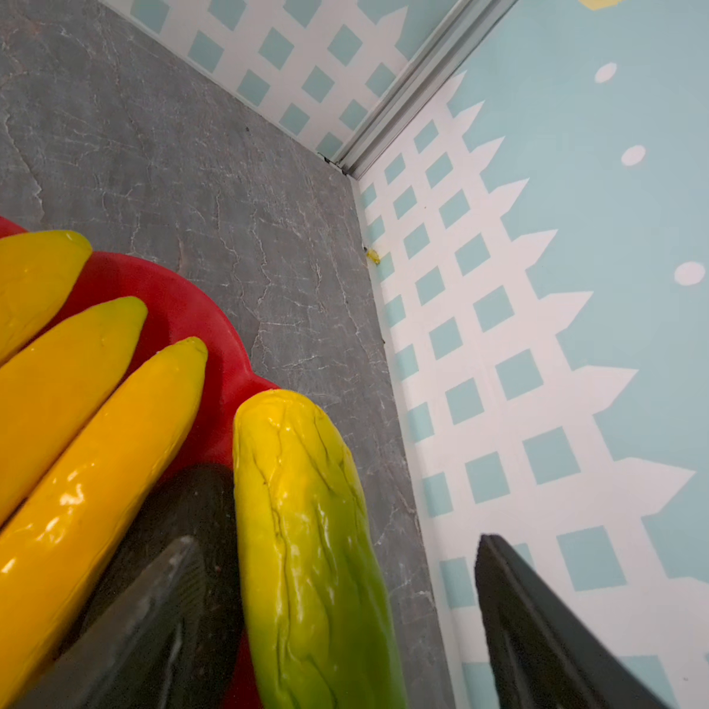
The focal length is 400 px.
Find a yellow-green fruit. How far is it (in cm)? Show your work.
Location: (314, 594)
Opposite edges: (239, 566), (371, 544)
Size in the image = √((371 - 239)² + (566 - 544)²) = 134 px
Real size ≈ 4.5 cm
Distance = focal length × real size / size in the image = 400 × 4.5 / 134 = 13.4 cm
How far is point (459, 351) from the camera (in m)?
0.355
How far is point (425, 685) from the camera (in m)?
0.227
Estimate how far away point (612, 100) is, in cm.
31.0
